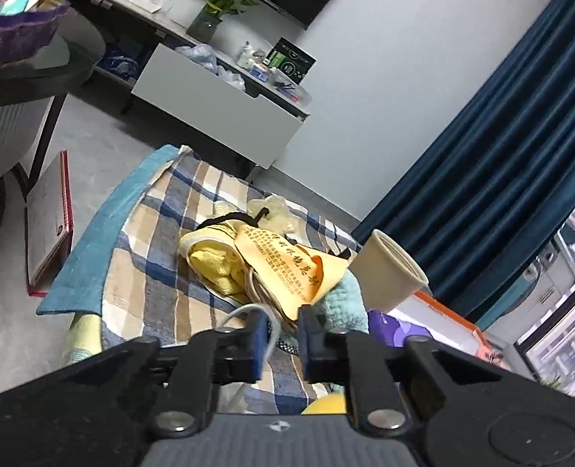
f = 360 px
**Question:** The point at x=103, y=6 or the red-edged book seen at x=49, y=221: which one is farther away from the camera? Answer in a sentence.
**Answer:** That's the point at x=103, y=6.

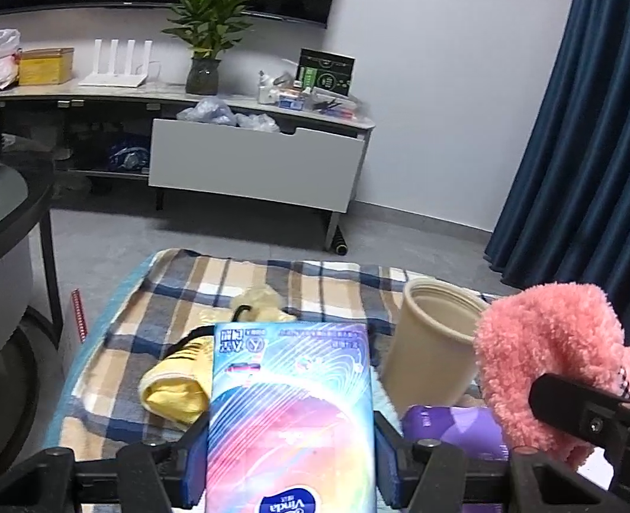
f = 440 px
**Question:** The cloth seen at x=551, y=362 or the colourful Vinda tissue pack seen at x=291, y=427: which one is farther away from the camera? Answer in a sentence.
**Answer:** That's the cloth.

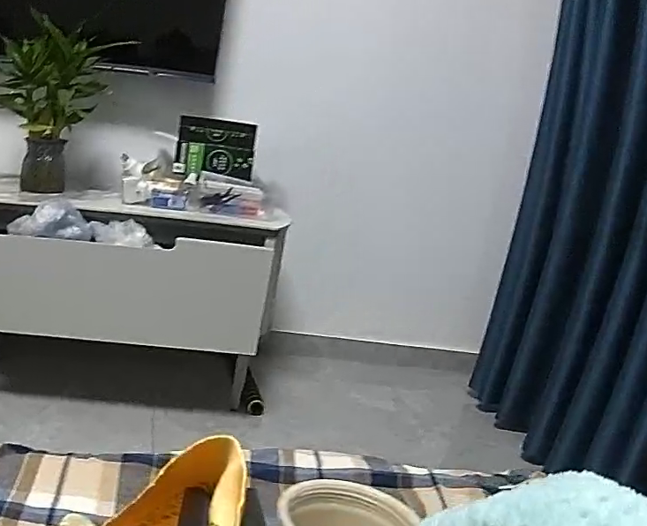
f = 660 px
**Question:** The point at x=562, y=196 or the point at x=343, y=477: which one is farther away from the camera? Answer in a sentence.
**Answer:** That's the point at x=562, y=196.

